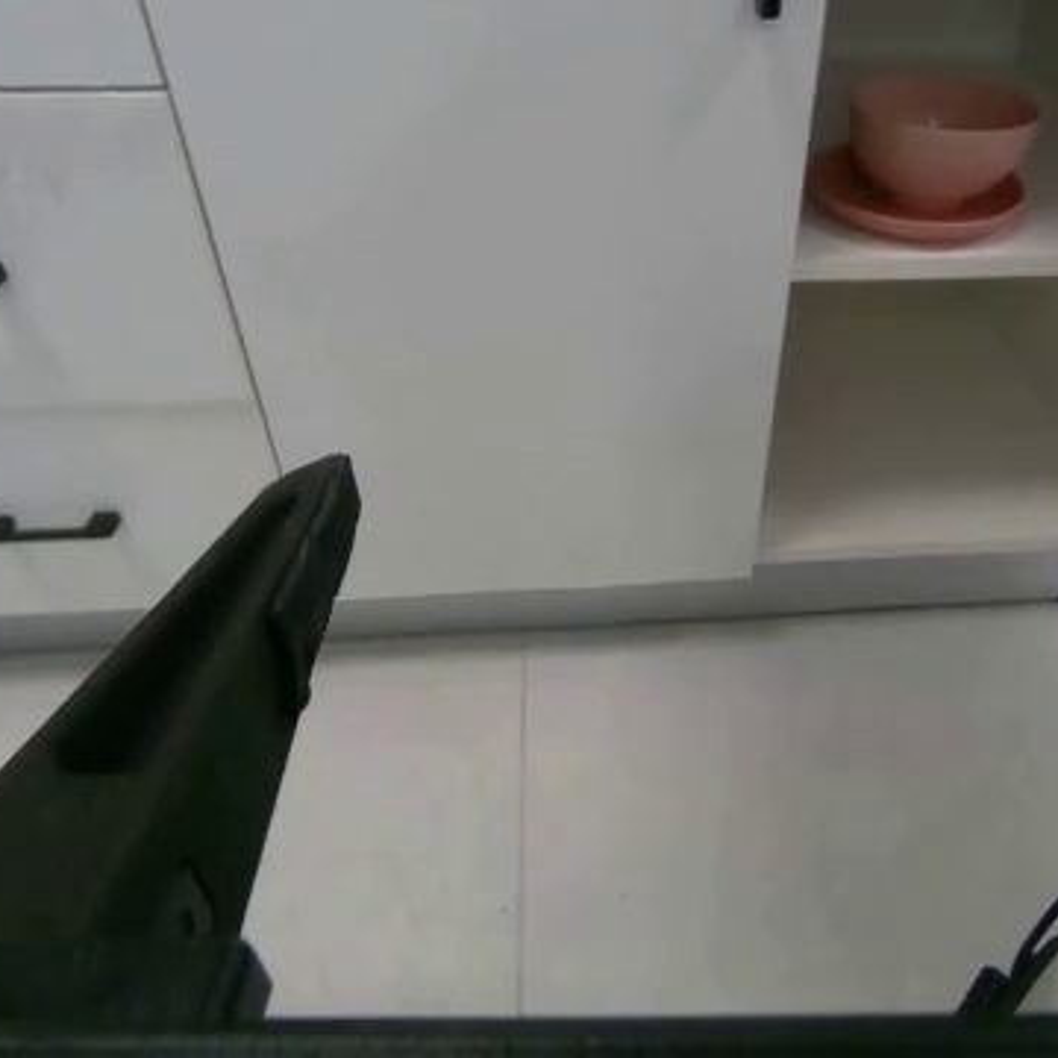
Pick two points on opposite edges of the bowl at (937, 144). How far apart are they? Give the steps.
True size ≈ 13.1 cm
Opposite edges: (853, 144), (1030, 144)
Size in pixels = 1030 - 853 = 177 px
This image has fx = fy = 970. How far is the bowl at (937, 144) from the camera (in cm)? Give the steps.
Distance = focal length · true size / size in pixels = 970 · 13.1 / 177 = 71.8 cm
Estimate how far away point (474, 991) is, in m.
0.720
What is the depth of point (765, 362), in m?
0.712
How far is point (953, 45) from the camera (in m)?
1.102
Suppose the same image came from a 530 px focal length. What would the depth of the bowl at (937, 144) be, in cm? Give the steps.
Distance = focal length · true size / size in pixels = 530 · 13.1 / 177 = 39.2 cm
